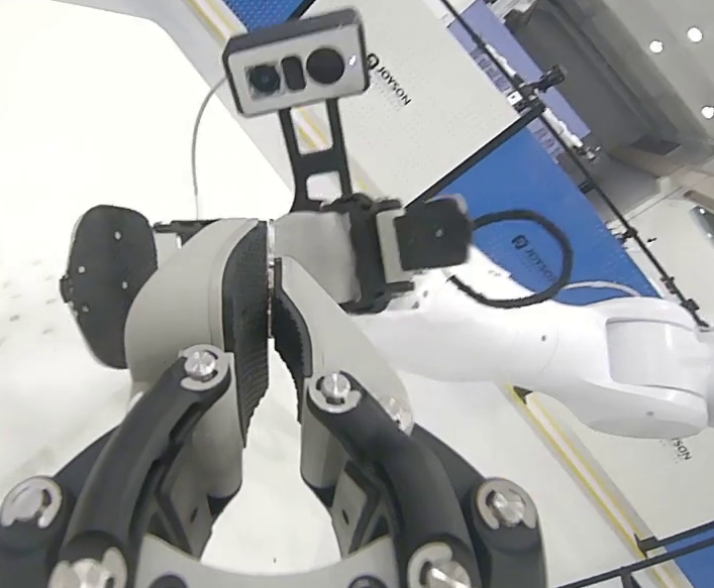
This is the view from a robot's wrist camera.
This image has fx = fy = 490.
What's the depth of the surface at (x=439, y=153) in this frame?
Options: 3.12 metres | 5.54 metres
3.12 metres
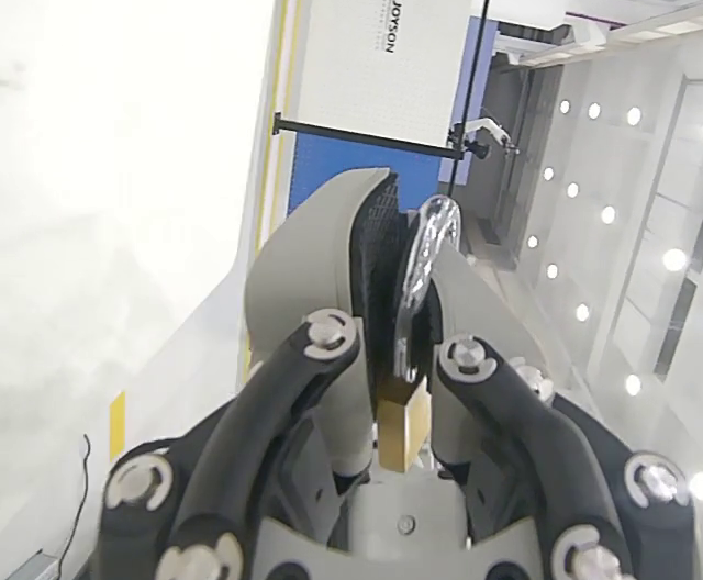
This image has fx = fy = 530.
What's the depth of the surface at (x=96, y=171) in this frame?
Options: 0.36 metres | 0.19 metres
0.36 metres
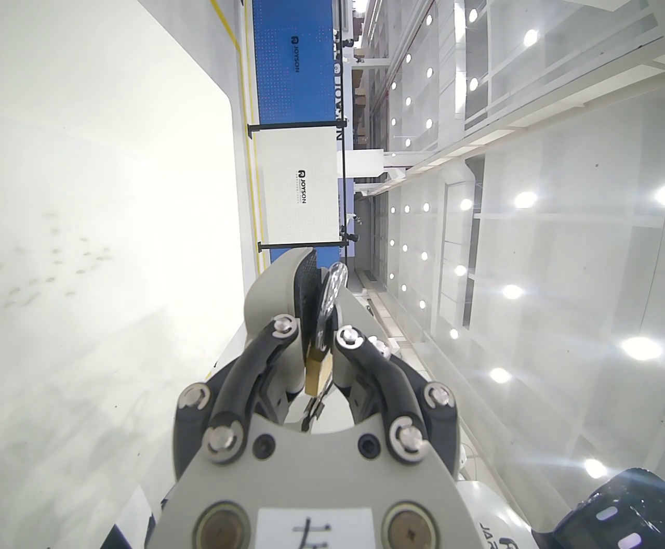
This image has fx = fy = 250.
What's the depth of the surface at (x=499, y=313) in this frame?
Options: 9.13 metres | 4.54 metres | 18.35 metres
4.54 metres
